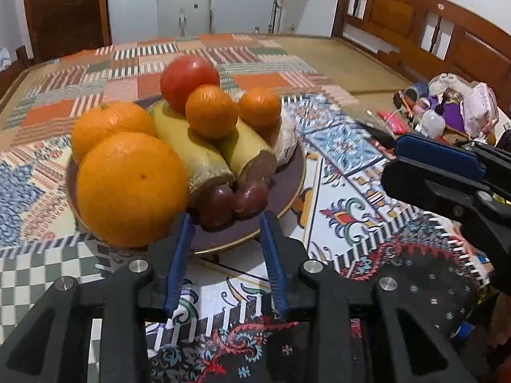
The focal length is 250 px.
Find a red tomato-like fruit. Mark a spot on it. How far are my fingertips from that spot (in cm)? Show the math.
Where the fingertips would meet: pixel (227, 220), depth ≈ 13.1 cm
Red tomato-like fruit: pixel (189, 86), depth ≈ 18.5 cm
Forward = object depth - fingertip depth = 18.5 - 13.1 = 5.4 cm
Right of the fingertips ≈ -2.8 cm
Down from the fingertips ≈ -8.6 cm
Total distance = √(forward² + right² + down²) = √(5.4² + (-2.8)² + (-8.6)²) = 10.5 cm
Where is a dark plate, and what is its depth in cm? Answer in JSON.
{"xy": [287, 187], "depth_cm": 17.6}
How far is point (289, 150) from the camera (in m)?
0.19
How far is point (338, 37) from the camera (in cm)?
148.8
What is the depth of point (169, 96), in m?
0.19
